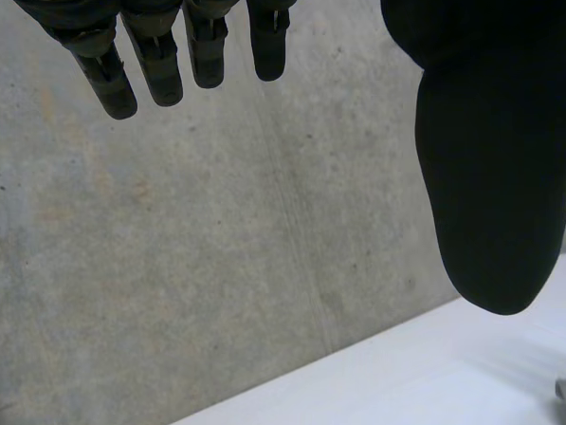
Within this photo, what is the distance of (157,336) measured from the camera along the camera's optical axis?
647 millimetres

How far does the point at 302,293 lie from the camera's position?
72.3cm

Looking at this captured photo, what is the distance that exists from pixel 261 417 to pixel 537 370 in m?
0.420

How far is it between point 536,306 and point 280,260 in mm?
489

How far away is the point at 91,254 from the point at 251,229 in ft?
0.904

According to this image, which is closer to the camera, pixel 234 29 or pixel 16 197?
pixel 16 197

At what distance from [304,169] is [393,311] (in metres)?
0.355

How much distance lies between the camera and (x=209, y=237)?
0.671 meters

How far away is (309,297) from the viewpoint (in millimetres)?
727

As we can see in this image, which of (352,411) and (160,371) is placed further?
(160,371)

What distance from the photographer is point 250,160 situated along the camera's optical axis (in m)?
0.692

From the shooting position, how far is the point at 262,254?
0.699 m

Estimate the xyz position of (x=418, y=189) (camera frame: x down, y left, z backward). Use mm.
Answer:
(-49, -289, -794)

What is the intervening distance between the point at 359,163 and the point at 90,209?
1.652 ft

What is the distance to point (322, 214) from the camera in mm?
733

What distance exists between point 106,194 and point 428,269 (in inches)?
25.80

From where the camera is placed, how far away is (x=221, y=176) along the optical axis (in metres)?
0.677

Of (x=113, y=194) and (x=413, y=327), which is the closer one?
(x=113, y=194)

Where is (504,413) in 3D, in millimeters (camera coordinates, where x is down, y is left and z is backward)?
(257, -283, -466)

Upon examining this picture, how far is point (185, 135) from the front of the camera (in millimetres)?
659

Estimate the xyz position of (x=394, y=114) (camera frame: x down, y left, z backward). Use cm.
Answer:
(-20.4, -23.2, -77.6)
